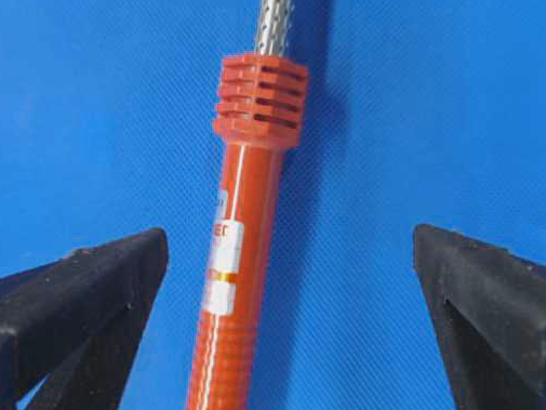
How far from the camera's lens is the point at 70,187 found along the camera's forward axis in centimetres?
22.4

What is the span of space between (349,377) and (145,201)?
3.21 inches

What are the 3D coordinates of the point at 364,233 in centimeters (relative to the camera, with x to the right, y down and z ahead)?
(2.7, 0.8, 20.5)

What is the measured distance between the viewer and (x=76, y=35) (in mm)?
228

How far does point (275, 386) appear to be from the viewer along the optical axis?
0.205 meters

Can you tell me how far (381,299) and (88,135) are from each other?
0.344 feet

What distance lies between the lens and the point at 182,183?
21.7 centimetres

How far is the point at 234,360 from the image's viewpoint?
19.0 centimetres

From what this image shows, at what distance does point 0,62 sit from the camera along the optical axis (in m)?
0.231

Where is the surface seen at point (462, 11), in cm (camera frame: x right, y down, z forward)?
(5.6, -5.7, 20.7)

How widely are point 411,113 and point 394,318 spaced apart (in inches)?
2.37

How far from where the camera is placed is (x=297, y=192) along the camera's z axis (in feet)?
0.687

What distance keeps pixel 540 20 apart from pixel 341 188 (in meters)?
0.076

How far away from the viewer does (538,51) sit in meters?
0.202

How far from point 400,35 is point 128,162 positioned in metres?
0.092

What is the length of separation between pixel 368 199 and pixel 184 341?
70mm

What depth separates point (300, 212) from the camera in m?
0.209

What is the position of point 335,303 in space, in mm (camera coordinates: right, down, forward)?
(18, 29, 204)
